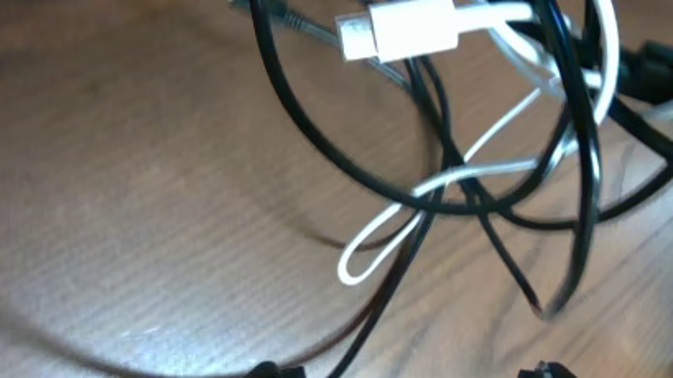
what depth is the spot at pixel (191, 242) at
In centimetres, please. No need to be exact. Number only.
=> 22
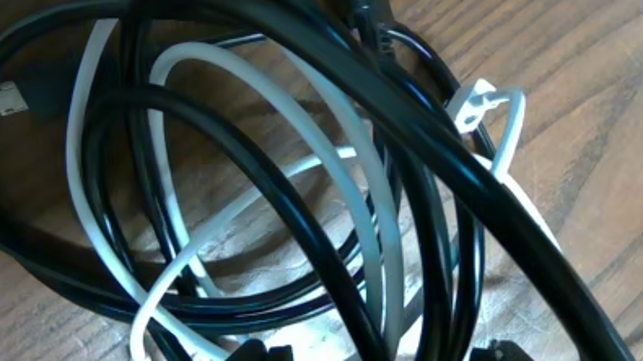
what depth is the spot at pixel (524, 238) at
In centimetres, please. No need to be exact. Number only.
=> 7
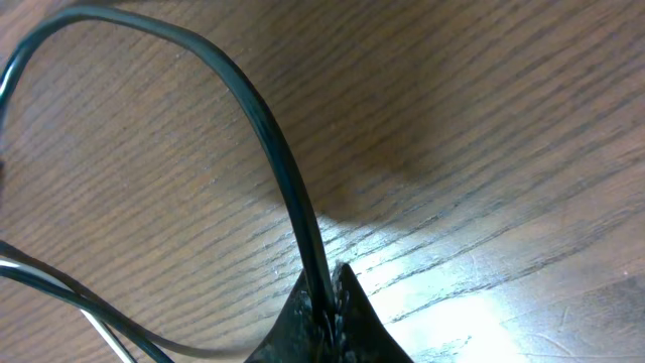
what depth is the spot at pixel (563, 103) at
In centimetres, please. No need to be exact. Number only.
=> 10
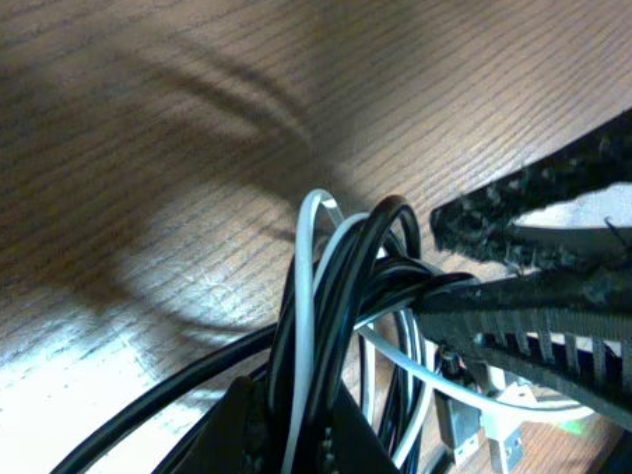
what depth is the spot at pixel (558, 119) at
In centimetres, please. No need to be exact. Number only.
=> 24
